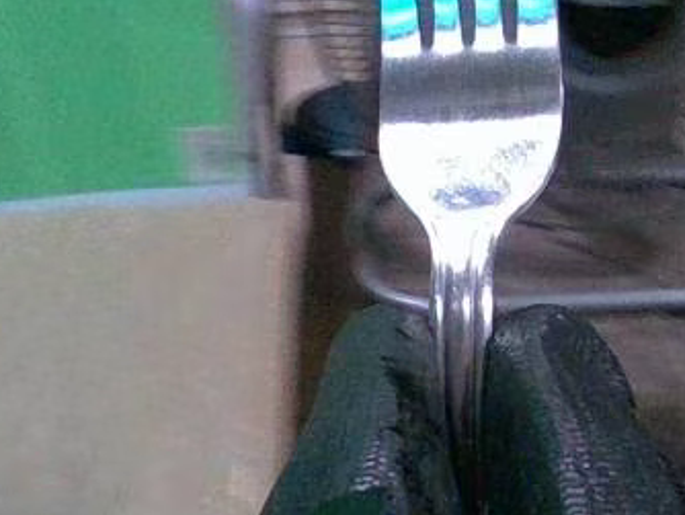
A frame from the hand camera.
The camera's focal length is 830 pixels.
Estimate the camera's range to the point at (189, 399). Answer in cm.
Approximately 28.5 cm.

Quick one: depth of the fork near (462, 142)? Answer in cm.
Approximately 10.8 cm.

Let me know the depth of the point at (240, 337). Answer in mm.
I'd estimate 308 mm.

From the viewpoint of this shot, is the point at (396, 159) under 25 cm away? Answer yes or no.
yes

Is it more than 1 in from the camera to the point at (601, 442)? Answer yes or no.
yes

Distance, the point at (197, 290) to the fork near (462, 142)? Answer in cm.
Close to 23.6 cm.

